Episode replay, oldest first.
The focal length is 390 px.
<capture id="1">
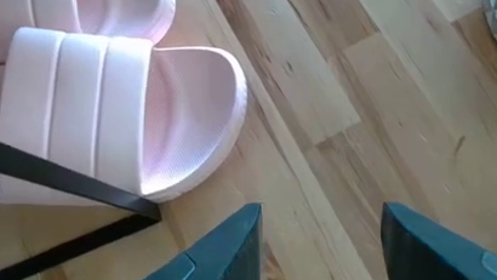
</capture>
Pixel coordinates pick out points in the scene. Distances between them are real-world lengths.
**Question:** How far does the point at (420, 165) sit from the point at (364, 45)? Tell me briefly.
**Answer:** Approximately 9.0 cm.

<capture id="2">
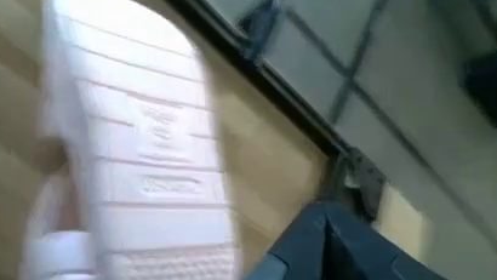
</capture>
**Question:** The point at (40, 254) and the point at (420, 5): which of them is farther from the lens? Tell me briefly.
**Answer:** The point at (420, 5) is deeper.

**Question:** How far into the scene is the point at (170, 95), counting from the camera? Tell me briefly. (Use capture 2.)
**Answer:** I'd say 27.4 cm.

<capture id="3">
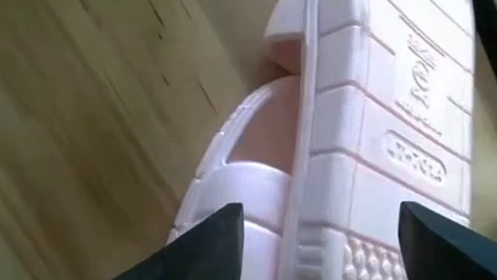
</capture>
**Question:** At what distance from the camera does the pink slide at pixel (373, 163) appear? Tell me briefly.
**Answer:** Around 13.7 cm.

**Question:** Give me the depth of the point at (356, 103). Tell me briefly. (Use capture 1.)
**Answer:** Depth: 25.2 cm.

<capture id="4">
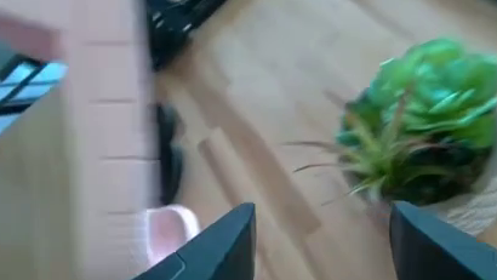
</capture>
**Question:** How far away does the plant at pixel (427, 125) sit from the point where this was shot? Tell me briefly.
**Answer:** Somewhere near 25.5 cm.

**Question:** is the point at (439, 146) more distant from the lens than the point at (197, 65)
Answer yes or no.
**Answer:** no

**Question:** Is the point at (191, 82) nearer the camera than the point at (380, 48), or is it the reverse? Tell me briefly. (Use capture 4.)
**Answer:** The point at (380, 48), it seems.

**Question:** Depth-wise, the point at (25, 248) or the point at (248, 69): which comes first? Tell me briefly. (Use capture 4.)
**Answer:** The point at (25, 248), I think.

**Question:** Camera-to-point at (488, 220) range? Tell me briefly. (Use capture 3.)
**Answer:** The depth is 27.4 cm.

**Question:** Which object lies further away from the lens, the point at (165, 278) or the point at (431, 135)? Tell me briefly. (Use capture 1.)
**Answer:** That's the point at (431, 135).

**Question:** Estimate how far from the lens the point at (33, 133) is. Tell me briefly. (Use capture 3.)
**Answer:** 16.3 cm from the camera.

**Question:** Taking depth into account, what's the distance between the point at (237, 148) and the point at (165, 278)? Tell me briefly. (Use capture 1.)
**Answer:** Estimated: 19.3 cm.

